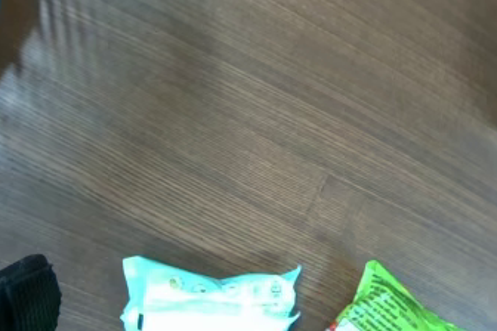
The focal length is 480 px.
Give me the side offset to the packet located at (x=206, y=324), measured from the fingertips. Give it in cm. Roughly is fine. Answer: Probably 6 cm left.
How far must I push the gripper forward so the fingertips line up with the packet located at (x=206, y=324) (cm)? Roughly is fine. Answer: 15 cm or so.
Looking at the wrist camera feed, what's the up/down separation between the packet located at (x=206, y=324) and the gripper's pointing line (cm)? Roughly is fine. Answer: That's 19 cm down, gripper frame.
